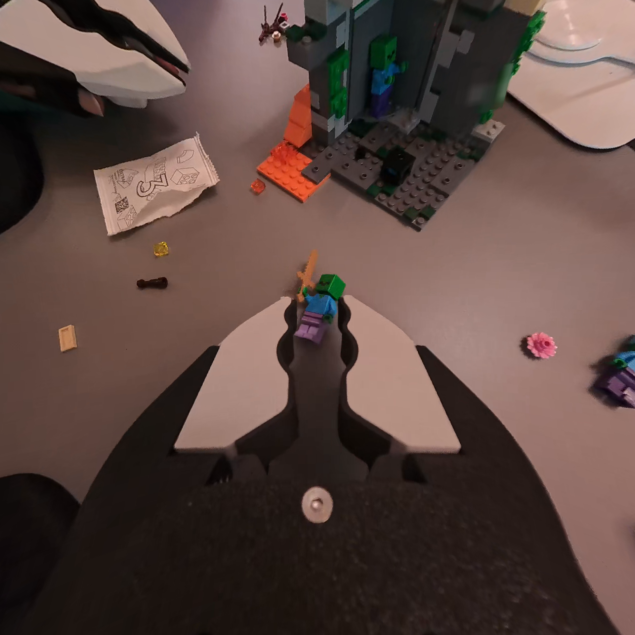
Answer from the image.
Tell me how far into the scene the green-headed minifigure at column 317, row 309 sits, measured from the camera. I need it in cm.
15.8 centimeters
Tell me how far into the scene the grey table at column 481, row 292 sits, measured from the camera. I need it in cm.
17.0 centimeters
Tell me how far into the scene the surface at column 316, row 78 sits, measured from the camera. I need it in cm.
16.8 centimeters
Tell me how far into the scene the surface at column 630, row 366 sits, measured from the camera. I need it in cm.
14.2 centimeters
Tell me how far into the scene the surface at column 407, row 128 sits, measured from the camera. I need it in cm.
20.6 centimeters
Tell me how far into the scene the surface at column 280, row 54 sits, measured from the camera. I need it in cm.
25.1 centimeters
